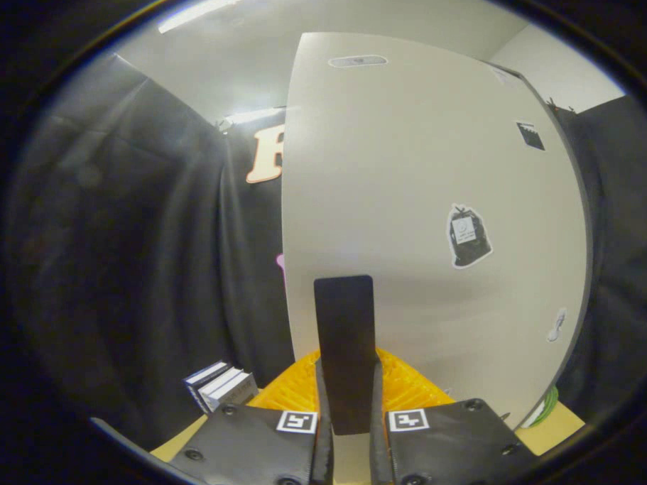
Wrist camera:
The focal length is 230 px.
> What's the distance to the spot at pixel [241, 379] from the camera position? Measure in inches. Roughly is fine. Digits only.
15
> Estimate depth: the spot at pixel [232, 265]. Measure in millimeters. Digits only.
856
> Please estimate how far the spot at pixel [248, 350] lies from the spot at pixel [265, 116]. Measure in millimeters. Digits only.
1323
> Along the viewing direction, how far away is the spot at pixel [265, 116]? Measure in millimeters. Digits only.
1108
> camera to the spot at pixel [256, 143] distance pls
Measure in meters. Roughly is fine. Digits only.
1.04
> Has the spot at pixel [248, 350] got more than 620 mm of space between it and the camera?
Yes.
